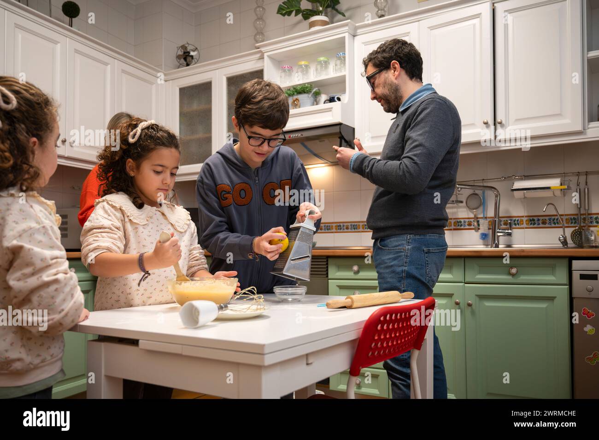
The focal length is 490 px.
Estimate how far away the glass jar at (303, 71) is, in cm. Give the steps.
Opposite edges: (303, 61), (303, 82)
Real span: about 14.6 cm
Apparent span = 82 - 61 = 21 px
Distance = focal length * real span / apparent span = 490 * 14.6 / 21 = 340.7 cm
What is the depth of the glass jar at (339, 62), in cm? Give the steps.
Opposite edges: (340, 52), (339, 73)
Real span: about 13.9 cm
Apparent span = sqrt((340 - 339)^2 + (73 - 52)^2) = 21 px
Distance = focal length * real span / apparent span = 490 * 13.9 / 21 = 324.3 cm
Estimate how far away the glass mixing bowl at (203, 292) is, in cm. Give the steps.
Opposite edges: (168, 290), (236, 287)
Real span: about 15.5 cm
Apparent span = sqrt((236 - 168)^2 + (290 - 287)^2) = 68 px
Distance = focal length * real span / apparent span = 490 * 15.5 / 68 = 111.7 cm
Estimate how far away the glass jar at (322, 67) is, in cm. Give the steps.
Opposite edges: (322, 56), (322, 77)
Real span: about 13.9 cm
Apparent span = 77 - 56 = 21 px
Distance = focal length * real span / apparent span = 490 * 13.9 / 21 = 324.3 cm
